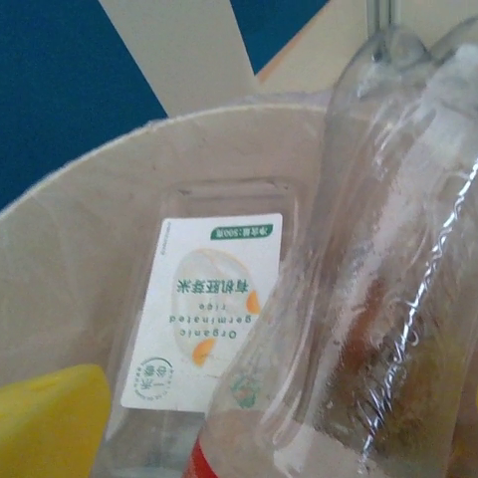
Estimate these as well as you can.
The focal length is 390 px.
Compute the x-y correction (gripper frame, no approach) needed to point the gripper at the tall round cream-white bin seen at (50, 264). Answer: 12.3 cm to the left, 2.6 cm down
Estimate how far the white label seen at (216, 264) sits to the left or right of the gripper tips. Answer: 3.2 cm to the left
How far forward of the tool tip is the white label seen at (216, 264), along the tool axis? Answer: 7.7 cm
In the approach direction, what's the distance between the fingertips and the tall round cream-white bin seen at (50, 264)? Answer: 10.3 cm
